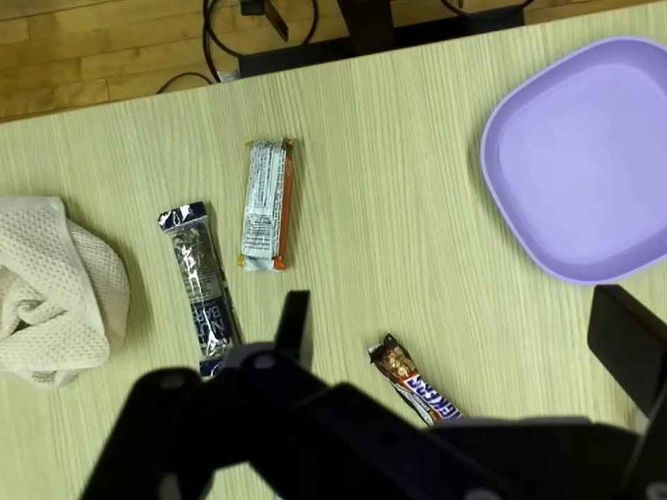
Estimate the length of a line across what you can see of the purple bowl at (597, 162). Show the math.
Actual size ≈ 19.0 cm
Opposite edges: (552, 64), (664, 259)
Size in the image = sqrt((664 - 552)^2 + (259 - 64)^2) = 225 px
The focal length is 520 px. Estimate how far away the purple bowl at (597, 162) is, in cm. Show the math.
Depth = focal length * actual size / size in the image = 520 * 19.0 / 225 = 43.9 cm
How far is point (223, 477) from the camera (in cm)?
51.4
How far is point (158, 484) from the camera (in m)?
0.082
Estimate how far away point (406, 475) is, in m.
0.074
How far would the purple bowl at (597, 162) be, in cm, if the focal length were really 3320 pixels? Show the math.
Depth = focal length * actual size / size in the image = 3320 * 19.0 / 225 = 280.4 cm
